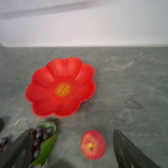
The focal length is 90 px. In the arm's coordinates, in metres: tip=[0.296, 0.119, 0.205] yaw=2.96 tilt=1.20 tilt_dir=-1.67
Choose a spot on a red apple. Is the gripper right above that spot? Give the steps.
Red apple: at (93, 144)
Going straight down, the gripper lands at: (85, 153)
Error right in the image ≈ 0.021 m
Error up in the image ≈ 0.014 m
Image right, in the arm's axes = (cos(yaw), sin(yaw)) = (cos(2.96), sin(2.96)) = (-0.984, 0.181)
Image up, in the arm's axes = (-sin(yaw), cos(yaw)) = (-0.181, -0.984)
Move = error right × image right + error up × image up = 0.021 × (-0.984, 0.181) + 0.014 × (-0.181, -0.984) = (-0.023, -0.010) m
New position = tip + move = (0.296, 0.119) + (-0.023, -0.010) = (0.273, 0.109) m
Distance to move = √((-0.023)² + (-0.010)²) = 0.025 m
Lined up (within 0.02 m)? 0.025 ≥ 0.02, so no
